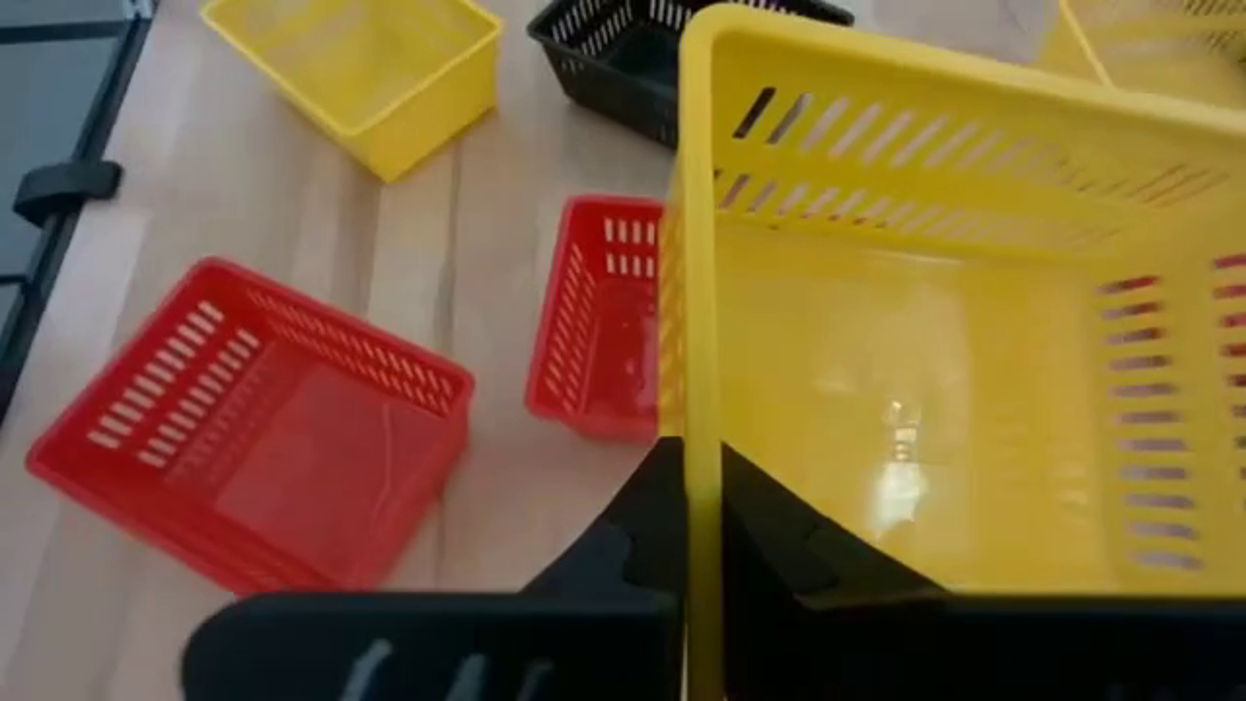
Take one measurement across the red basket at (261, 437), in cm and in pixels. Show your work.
True size ≈ 11.1 cm
Edge pixels: (183, 560), (329, 309)
Apparent size = √((329 - 183)² + (560 - 309)²) = 290 px
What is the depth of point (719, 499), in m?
0.084
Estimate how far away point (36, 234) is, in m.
0.372
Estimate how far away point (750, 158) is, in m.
0.143
